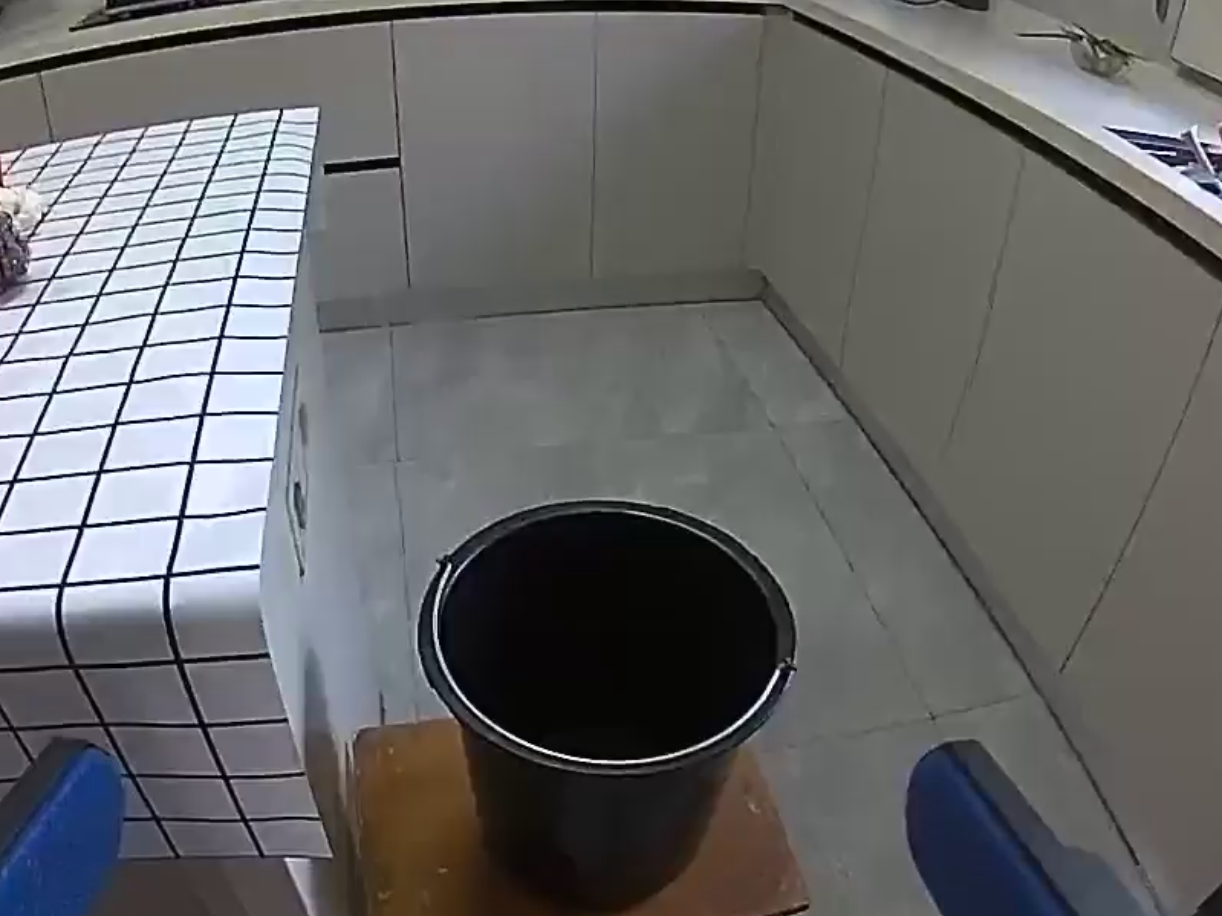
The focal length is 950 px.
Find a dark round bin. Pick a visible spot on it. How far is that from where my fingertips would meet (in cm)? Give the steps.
Where the fingertips would meet: pixel (516, 736), depth ≈ 12.9 cm
Dark round bin: pixel (600, 647), depth ≈ 75.4 cm
Ahead = object depth − fingertip depth = 75.4 − 12.9 = 62.5 cm
Right of the fingertips ≈ 7.3 cm
Down from the fingertips ≈ 10.2 cm
Straight-line distance = √(ahead² + right² + down²) = √(62.5² + 7.3² + 10.2²) = 63.7 cm
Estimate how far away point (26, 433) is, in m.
0.438
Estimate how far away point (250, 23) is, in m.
1.742
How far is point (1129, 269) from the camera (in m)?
0.990
